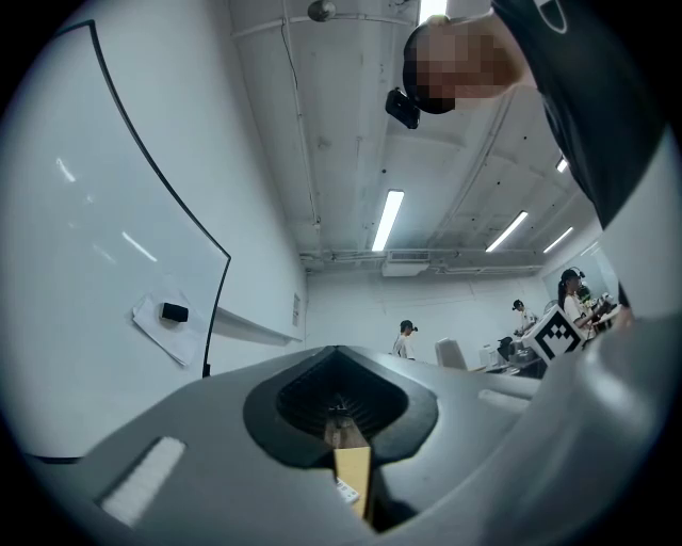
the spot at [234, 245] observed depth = 1112 millimetres
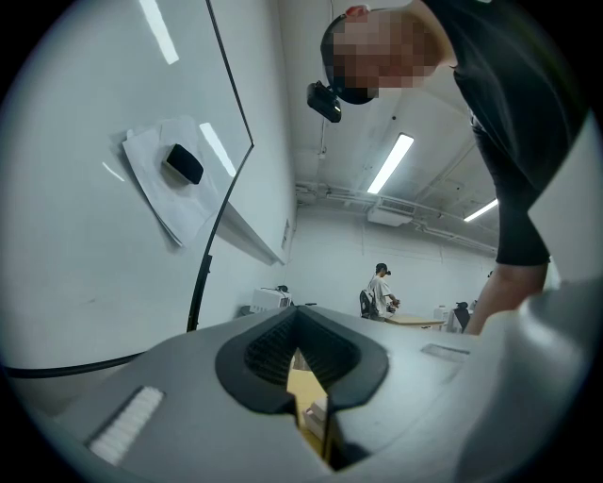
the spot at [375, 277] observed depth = 2310 millimetres
